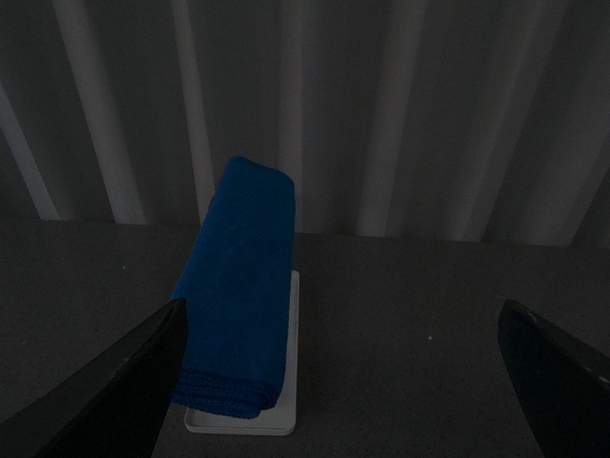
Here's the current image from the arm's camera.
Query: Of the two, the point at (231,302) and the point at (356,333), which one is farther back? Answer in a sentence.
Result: Of the point at (231,302) and the point at (356,333), the one farther from the camera is the point at (356,333).
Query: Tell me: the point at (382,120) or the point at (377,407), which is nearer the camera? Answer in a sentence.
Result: The nearer to the camera, of the point at (382,120) and the point at (377,407), is the point at (377,407).
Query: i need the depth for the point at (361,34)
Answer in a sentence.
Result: The depth of the point at (361,34) is 52.7 centimeters.
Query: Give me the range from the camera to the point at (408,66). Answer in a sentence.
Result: The z-distance from the camera to the point at (408,66) is 52.4 centimeters.
